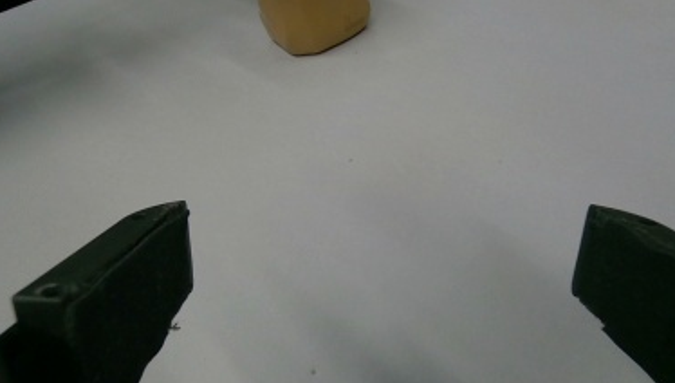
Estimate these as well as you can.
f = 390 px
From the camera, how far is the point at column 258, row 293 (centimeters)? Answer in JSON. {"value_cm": 17.5}
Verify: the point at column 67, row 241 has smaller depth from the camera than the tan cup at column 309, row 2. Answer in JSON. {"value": true}
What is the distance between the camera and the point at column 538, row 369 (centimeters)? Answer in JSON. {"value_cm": 13.4}
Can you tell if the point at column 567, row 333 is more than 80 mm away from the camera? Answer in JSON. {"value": true}
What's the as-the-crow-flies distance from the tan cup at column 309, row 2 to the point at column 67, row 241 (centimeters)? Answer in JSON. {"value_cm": 20.9}
